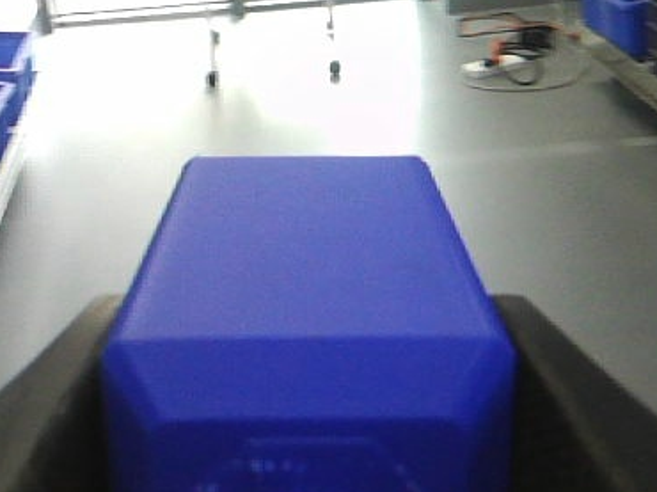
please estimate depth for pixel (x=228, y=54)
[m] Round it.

3.31 m

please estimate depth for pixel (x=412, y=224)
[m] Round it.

0.13 m

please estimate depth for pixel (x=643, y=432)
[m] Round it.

0.09 m

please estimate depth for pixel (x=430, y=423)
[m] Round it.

0.09 m

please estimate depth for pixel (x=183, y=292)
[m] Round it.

0.11 m

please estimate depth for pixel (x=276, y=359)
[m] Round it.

0.10 m

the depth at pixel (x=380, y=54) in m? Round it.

3.20 m

